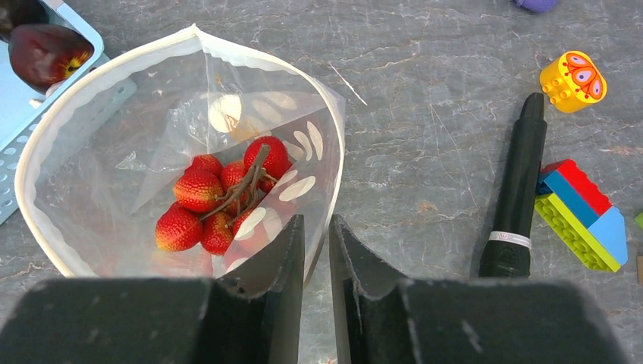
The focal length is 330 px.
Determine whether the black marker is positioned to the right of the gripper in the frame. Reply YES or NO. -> YES.
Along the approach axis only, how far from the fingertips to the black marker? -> 2.4 in.
